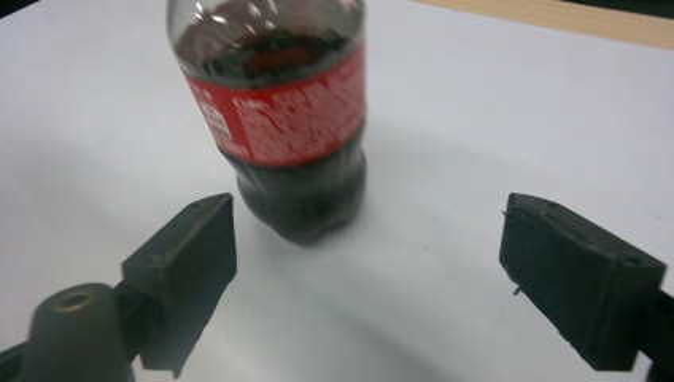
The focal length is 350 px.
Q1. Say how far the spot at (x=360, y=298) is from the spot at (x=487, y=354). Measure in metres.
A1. 0.056 metres

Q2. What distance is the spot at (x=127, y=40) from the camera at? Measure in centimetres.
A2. 31.1 centimetres

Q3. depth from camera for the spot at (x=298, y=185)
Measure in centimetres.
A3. 12.9 centimetres

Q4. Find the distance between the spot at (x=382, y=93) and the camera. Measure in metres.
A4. 0.240 metres

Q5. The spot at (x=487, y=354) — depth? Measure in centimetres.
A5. 13.8 centimetres

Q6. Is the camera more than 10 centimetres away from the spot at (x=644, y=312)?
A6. no

